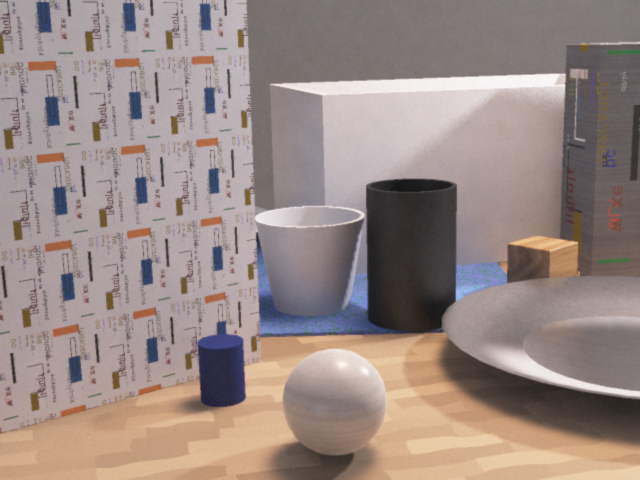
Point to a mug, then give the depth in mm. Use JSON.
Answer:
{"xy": [411, 252], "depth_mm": 666}

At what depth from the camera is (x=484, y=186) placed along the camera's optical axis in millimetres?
864

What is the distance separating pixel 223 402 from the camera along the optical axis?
0.552m

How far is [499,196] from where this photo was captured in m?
0.870

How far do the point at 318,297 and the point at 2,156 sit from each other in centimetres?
29.7

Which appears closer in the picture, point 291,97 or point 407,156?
point 407,156

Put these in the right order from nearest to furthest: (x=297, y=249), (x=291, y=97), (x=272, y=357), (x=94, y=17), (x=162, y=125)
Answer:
(x=94, y=17) < (x=162, y=125) < (x=272, y=357) < (x=297, y=249) < (x=291, y=97)

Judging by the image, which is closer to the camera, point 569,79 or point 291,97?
point 569,79

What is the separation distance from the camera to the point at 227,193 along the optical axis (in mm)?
592

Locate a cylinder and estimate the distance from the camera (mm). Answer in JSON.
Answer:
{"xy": [221, 370], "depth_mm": 548}

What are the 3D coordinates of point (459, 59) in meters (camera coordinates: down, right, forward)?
(-0.813, 0.628, 4.021)

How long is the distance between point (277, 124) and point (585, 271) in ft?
1.290

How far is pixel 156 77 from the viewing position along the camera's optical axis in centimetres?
54.7

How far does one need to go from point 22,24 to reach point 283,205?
556 mm

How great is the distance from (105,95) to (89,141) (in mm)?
29

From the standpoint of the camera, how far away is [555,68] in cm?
394.1

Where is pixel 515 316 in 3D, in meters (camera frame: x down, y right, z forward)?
(0.058, 0.148, 0.677)

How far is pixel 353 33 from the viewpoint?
4098 mm

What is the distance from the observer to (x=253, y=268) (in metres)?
0.614
